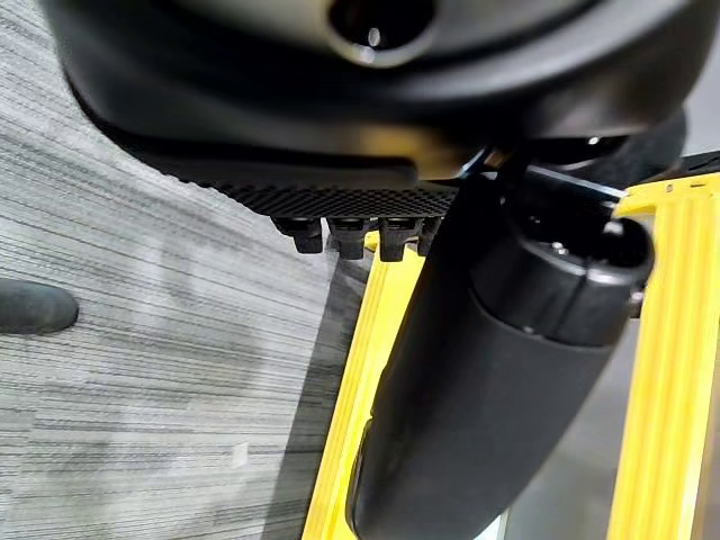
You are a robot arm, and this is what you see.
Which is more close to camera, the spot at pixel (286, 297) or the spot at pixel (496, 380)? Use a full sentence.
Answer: Checking the spot at pixel (286, 297) against the spot at pixel (496, 380), the one with less depth is the spot at pixel (496, 380).
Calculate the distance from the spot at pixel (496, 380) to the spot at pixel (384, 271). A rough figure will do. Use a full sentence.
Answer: As the crow flies, the spot at pixel (496, 380) to the spot at pixel (384, 271) is 20 in.
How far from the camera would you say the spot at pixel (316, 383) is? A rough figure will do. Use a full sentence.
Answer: The camera is separated from the spot at pixel (316, 383) by 28 in.
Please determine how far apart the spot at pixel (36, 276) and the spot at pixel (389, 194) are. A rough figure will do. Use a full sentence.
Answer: The actual distance between the spot at pixel (36, 276) and the spot at pixel (389, 194) is close to 22 in.
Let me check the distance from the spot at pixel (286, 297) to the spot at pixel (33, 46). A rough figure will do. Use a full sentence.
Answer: The distance separating the spot at pixel (286, 297) and the spot at pixel (33, 46) is roughly 19 in.
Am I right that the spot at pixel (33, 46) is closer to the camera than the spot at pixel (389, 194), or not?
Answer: nope
